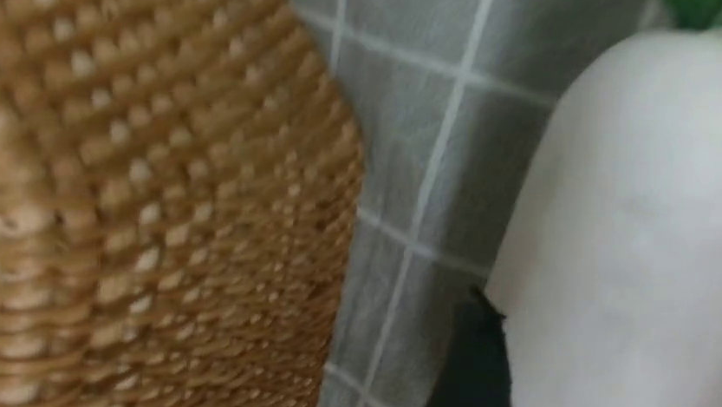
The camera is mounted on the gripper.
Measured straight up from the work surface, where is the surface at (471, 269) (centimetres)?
0

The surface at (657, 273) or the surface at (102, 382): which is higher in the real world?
surface at (102, 382)

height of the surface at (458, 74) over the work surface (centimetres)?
0

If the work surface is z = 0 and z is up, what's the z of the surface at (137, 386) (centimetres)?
9

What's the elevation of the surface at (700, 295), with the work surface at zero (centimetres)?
5

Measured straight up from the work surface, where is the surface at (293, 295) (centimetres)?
3

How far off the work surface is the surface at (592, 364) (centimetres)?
5

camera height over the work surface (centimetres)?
20

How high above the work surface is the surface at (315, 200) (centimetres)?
2

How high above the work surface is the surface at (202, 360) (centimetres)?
7

